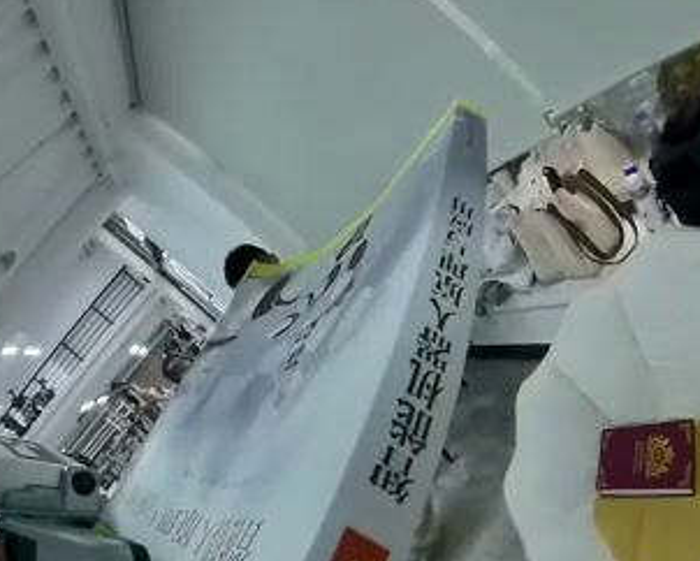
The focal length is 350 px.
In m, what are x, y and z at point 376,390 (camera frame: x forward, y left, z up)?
(0.074, -0.006, -0.022)

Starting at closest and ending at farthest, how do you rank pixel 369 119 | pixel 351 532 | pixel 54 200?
pixel 351 532
pixel 369 119
pixel 54 200

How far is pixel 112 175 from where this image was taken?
2677 mm

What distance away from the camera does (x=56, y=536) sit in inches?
3.52

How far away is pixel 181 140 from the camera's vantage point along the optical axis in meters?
2.250

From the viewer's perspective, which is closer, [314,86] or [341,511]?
[341,511]

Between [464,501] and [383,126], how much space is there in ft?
4.630

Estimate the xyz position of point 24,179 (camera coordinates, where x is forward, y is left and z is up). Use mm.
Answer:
(1848, 2127, 914)

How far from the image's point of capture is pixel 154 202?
2853 mm

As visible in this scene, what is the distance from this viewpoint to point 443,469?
1.367 metres

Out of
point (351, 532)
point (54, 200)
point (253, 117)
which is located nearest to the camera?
point (351, 532)

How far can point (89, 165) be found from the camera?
2489 millimetres

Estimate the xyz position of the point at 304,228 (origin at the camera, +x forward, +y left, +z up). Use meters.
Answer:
(2.334, 0.275, 0.335)

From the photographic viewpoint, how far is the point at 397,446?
6.8 centimetres

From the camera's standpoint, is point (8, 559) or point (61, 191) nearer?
point (8, 559)

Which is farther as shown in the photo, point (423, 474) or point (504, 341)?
point (504, 341)

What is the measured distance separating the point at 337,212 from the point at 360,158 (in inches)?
16.88

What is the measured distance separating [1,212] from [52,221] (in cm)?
63.8

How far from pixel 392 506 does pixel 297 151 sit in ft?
6.299

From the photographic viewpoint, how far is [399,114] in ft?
4.545

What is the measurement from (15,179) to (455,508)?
3124mm

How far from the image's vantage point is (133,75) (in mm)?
1911

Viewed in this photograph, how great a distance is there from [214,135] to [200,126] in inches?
4.28
